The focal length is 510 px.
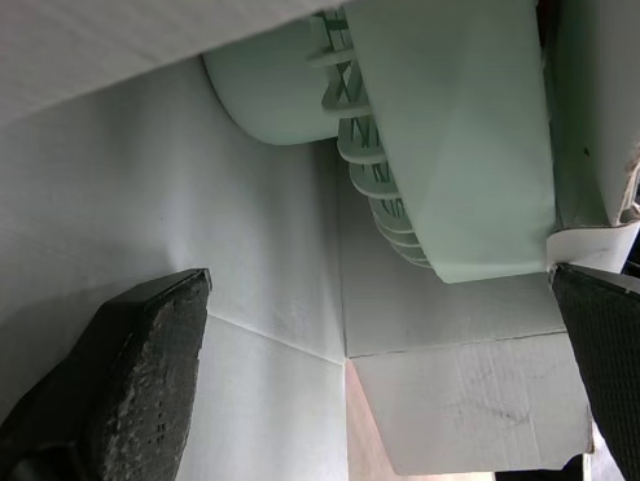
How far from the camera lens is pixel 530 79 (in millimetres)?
68

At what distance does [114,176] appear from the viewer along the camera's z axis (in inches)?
3.80

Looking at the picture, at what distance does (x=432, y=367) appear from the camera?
186mm

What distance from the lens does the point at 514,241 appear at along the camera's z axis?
0.319 feet

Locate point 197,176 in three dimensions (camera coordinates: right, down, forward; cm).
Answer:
(-2.7, -1.4, 11.8)

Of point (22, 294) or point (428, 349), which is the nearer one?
point (22, 294)

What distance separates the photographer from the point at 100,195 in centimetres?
9.3

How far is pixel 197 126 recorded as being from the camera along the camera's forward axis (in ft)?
0.40

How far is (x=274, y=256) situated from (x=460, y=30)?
0.311 feet

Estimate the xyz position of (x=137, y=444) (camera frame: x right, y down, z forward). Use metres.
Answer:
(-0.023, 0.026, 0.067)

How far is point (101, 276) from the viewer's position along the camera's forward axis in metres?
0.09

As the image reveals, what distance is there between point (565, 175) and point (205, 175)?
0.08 meters

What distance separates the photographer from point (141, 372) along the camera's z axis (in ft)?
0.22

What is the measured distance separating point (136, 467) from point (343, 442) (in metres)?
0.14

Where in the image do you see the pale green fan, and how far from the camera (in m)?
(441,110), 0.075 m

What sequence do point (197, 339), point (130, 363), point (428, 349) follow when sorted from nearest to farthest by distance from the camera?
point (130, 363) < point (197, 339) < point (428, 349)

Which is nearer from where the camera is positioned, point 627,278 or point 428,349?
point 627,278
